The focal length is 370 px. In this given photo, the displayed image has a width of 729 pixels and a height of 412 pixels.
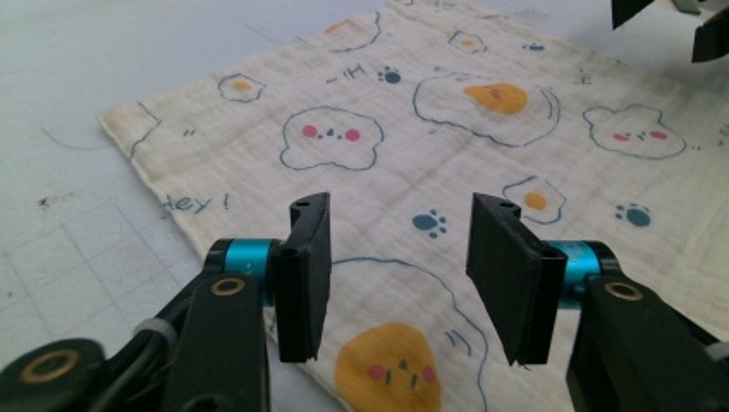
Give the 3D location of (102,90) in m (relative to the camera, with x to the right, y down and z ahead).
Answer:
(-0.150, -0.066, 0.211)

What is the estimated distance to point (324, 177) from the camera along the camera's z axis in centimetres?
17.9

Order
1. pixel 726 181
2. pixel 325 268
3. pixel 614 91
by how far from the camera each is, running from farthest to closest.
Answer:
pixel 614 91 → pixel 726 181 → pixel 325 268

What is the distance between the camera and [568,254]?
78 mm

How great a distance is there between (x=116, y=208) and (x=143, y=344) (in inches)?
4.77

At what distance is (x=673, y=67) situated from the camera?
0.926 ft

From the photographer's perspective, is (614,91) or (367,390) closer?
(367,390)

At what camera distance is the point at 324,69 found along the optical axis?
242 mm

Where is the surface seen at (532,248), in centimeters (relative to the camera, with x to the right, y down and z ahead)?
(3.3, 0.8, 7.4)

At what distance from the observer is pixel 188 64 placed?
23.5cm

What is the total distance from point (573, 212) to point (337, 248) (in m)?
0.12

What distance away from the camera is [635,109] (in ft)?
0.79

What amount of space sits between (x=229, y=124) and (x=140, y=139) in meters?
0.04

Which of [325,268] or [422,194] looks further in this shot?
[422,194]

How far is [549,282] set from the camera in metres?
0.07

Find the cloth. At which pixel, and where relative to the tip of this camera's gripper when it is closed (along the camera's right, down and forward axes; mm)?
[480, 146], offset (54, -40, 91)

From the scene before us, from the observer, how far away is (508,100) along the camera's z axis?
23.6 cm

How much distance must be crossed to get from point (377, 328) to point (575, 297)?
0.241 feet
